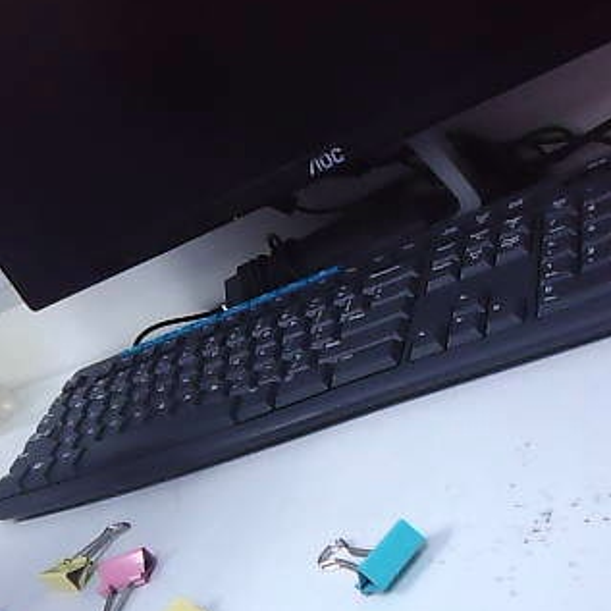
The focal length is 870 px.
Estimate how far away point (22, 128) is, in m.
0.534
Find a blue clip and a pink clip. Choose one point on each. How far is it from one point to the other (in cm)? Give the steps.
Blue clip: pixel (378, 565), depth ≈ 30.2 cm
Pink clip: pixel (130, 569), depth ≈ 40.0 cm
Offset across the image ≈ 11.1 cm
Depth offset = 40.0 − 30.2 = 9.8 cm
Distance = √(offset across the image² + depth offset²) = √(11.1² + 9.8²) = 14.8 cm
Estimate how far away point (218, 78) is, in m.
0.483
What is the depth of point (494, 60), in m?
0.441
